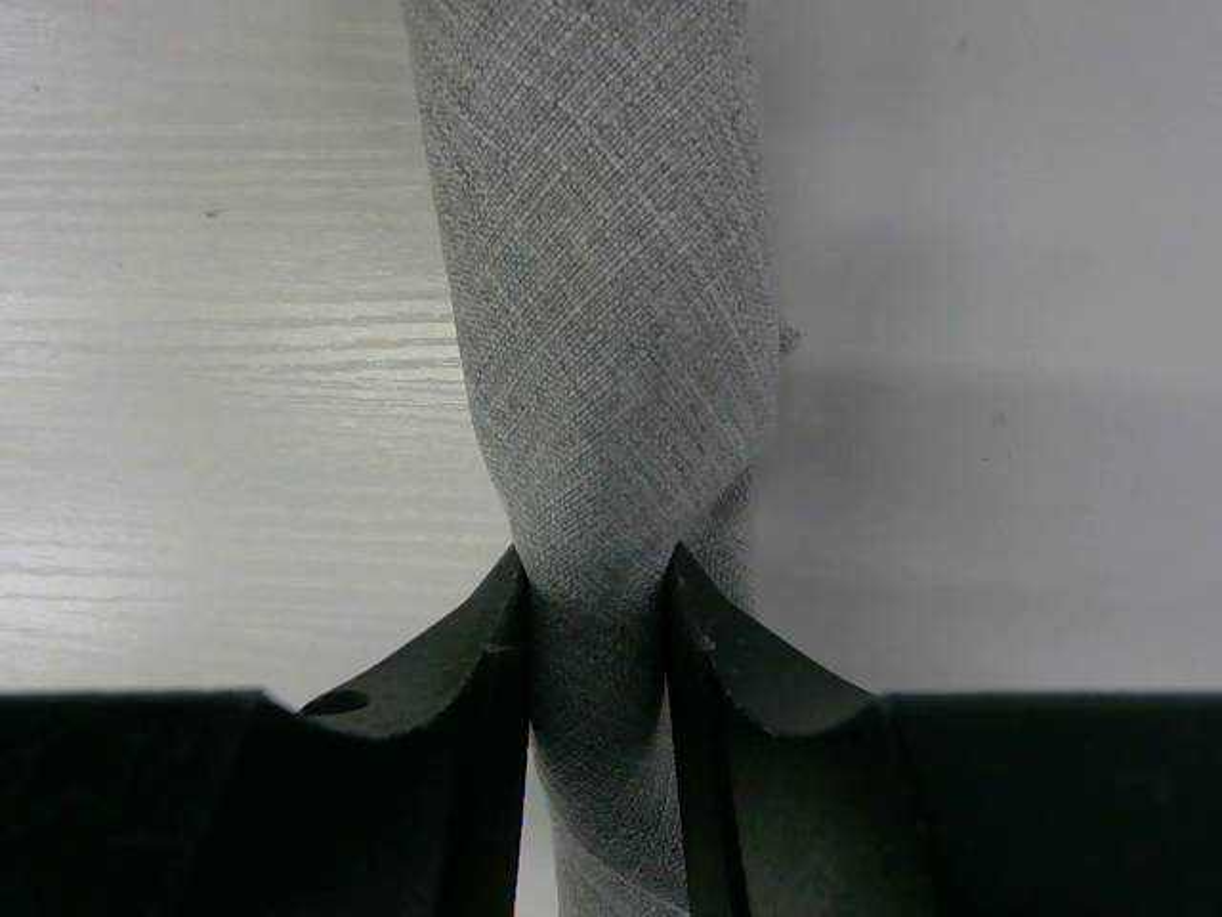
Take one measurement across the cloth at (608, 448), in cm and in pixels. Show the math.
Actual size ≈ 4.7 cm
Edge pixels: (487, 463), (769, 430)
Size in pixels = √((769 − 487)² + (463 − 430)²) = 284 px
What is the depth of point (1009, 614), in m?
0.153
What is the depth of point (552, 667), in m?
0.120
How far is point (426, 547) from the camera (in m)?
0.160
